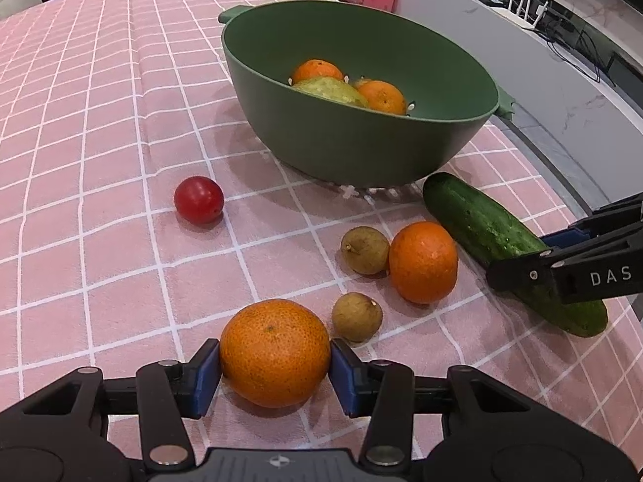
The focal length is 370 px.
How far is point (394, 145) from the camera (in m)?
0.18
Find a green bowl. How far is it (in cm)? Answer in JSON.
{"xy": [356, 138], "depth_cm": 18.3}
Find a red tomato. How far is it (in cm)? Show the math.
Position in the image: (199, 200)
Endpoints: (173, 201), (224, 201)
Span in pixels = 224 - 173 = 51 px
Real span ≈ 3.0 cm
Depth = focal length * real span / span in pixels = 370 * 3.0 / 51 = 21.8 cm
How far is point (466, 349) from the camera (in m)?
0.18
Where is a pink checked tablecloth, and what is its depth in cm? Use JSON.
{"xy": [30, 178], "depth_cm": 23.3}
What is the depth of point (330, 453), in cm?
6.1
